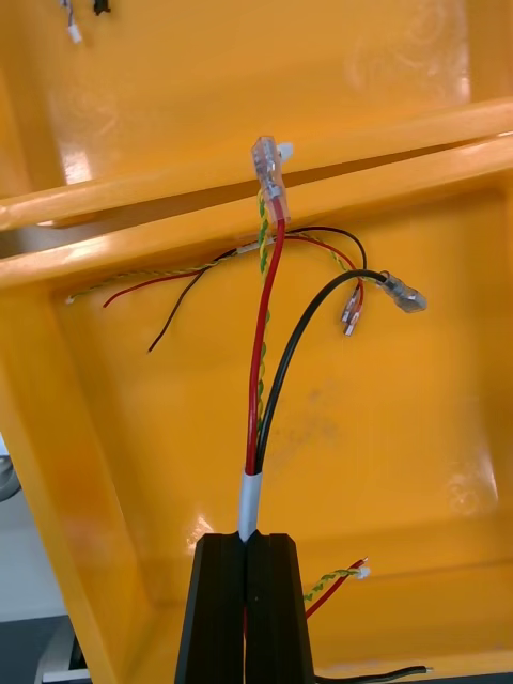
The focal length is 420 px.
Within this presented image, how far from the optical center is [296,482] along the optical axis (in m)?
0.308

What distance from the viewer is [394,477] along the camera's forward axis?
0.302m

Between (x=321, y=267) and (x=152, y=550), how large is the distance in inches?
9.92

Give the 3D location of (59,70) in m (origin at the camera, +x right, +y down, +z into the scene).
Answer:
(-0.115, -0.167, 0.256)

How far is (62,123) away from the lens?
26.3 centimetres

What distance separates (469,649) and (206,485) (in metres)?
0.196

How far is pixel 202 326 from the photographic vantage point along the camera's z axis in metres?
0.287

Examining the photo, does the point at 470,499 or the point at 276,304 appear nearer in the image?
the point at 276,304

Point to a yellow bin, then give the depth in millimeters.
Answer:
(406, 449), 297 millimeters

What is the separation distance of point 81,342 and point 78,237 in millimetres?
71

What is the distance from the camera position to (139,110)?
0.258 metres

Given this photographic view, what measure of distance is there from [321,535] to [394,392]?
0.124m

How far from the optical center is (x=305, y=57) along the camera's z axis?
0.245 m

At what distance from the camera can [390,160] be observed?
200mm

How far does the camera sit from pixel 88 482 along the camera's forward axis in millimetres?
292

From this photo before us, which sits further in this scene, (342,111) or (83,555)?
(83,555)

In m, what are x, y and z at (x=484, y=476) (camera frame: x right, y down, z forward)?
(0.169, 0.096, 0.298)
